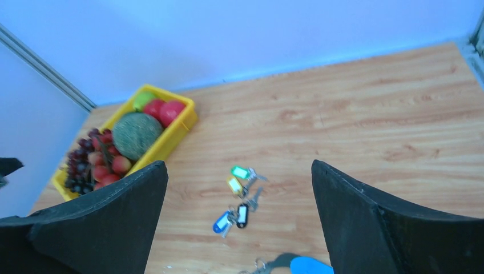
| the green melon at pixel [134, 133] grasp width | 0.109 meters. |
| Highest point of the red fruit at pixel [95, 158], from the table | 0.092 meters. |
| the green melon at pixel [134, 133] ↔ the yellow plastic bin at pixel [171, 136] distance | 0.088 meters. |
